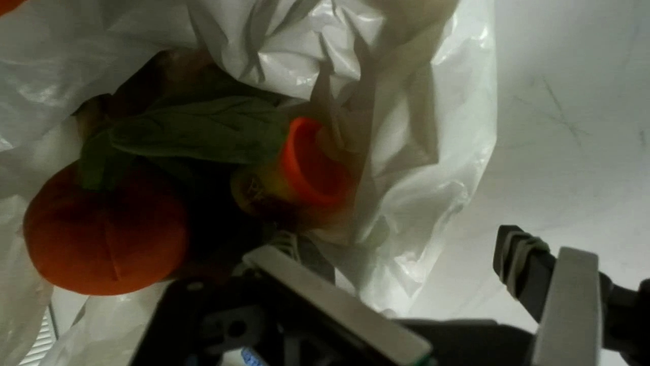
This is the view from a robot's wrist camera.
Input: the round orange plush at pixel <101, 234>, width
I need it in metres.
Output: ~0.050 m
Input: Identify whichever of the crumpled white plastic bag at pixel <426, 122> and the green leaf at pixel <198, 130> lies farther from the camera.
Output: the green leaf
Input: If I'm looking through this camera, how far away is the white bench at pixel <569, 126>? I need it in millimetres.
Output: ~170 mm
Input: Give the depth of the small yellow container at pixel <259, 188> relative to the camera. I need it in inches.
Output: ~7.9 in
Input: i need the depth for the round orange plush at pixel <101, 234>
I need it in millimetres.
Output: ~177 mm
